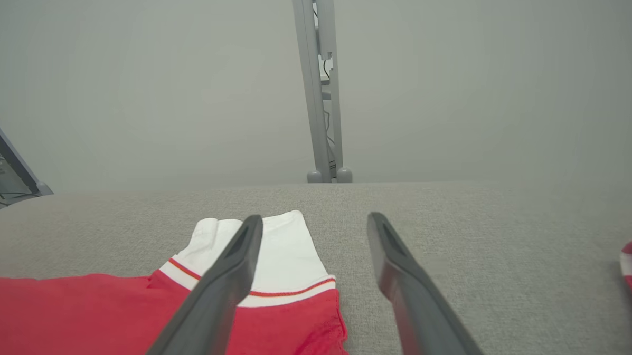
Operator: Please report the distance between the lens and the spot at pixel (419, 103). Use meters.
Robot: 0.541 meters
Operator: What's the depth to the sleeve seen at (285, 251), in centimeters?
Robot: 24.7 centimeters
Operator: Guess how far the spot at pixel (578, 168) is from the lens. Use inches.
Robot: 21.8 inches
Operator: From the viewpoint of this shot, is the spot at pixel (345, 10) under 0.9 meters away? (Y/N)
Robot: Y
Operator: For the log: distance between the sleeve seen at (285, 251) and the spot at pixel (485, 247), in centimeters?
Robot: 18.1 centimeters
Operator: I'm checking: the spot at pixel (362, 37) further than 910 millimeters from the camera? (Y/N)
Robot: N
